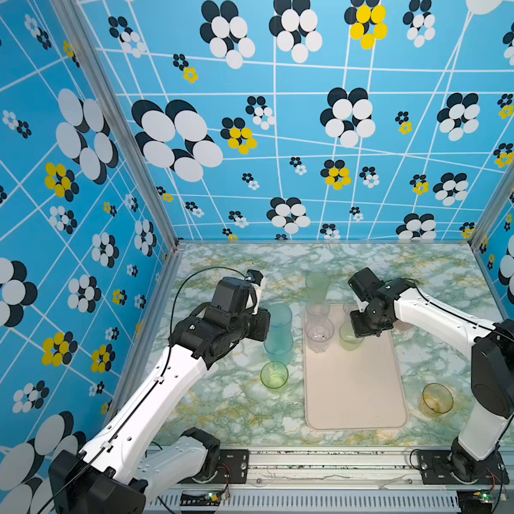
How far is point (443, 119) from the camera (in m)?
0.908
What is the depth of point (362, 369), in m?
0.912
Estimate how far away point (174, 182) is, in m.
1.070
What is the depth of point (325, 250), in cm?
120.8
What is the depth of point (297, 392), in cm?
87.0
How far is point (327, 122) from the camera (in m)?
0.921
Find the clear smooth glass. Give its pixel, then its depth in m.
(319, 330), 0.957 m
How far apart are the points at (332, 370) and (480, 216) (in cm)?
80.1
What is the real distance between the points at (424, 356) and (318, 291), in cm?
37.1
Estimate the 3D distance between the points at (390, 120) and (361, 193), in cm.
25.8
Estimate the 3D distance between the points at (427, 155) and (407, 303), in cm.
60.7
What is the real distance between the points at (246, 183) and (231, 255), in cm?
27.9
